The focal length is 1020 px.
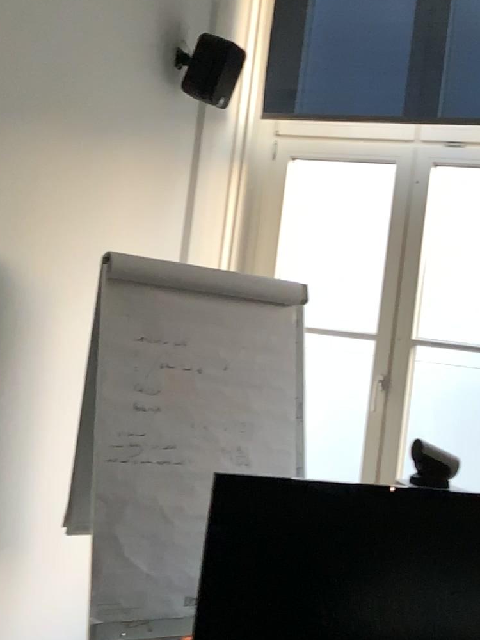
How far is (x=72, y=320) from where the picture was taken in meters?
3.20

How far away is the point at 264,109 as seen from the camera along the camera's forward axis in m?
4.26

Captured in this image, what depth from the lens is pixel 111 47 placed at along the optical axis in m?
3.25

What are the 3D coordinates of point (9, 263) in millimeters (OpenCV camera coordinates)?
(-645, -159, 2903)

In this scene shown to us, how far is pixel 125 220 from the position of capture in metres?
3.43

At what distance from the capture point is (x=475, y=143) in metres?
3.97

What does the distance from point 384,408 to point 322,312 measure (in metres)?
0.51

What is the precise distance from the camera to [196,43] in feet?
12.0

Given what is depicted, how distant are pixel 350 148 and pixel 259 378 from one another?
4.60 feet

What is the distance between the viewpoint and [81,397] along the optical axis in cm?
307

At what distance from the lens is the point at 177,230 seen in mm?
3765

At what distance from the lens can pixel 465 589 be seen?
2.76 m

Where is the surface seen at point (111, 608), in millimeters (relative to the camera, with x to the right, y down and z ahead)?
(-366, 822, 2973)

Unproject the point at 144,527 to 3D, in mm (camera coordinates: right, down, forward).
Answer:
(-269, 586, 2936)
